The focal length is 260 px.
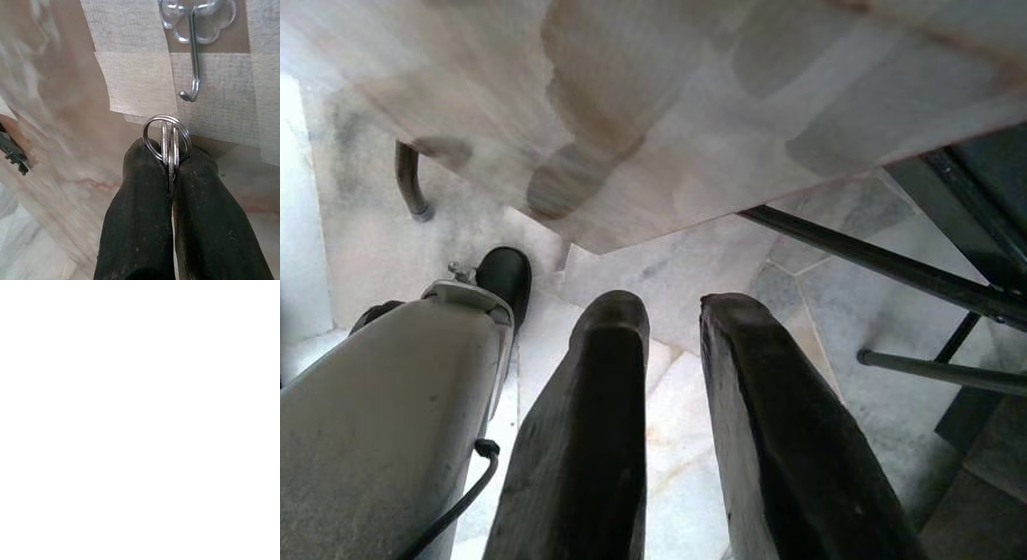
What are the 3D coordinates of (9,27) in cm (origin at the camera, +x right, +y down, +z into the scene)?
(-6.5, -5.6, 12.4)

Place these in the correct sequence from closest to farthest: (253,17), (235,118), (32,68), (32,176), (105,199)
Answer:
1. (253,17)
2. (235,118)
3. (32,68)
4. (105,199)
5. (32,176)

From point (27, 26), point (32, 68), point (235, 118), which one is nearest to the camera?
point (235, 118)

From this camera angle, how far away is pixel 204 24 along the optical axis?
0.224 ft

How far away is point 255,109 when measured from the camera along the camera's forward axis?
7.6 centimetres

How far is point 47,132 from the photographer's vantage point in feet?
0.598

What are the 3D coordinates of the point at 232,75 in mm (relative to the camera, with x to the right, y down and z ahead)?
(28, -19, 73)

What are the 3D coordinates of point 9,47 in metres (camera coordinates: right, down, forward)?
(-0.071, -0.050, 0.135)

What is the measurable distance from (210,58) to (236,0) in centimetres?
1.7

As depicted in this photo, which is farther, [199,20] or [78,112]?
[78,112]

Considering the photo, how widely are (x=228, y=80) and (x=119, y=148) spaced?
0.255ft

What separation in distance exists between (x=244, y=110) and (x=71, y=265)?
106.2 cm

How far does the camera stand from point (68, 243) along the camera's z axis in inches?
18.31

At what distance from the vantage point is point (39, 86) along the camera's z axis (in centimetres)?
14.5

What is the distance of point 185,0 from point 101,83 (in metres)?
0.055

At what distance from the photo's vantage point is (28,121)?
0.618 ft

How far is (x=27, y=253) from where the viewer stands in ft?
3.516

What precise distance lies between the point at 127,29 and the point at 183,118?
0.038 m

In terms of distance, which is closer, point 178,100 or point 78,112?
point 178,100

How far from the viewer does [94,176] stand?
18.7 cm

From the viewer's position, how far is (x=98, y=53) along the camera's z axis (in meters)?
0.100

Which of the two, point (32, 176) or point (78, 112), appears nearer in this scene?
point (78, 112)

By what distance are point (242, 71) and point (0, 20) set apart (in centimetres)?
11.9
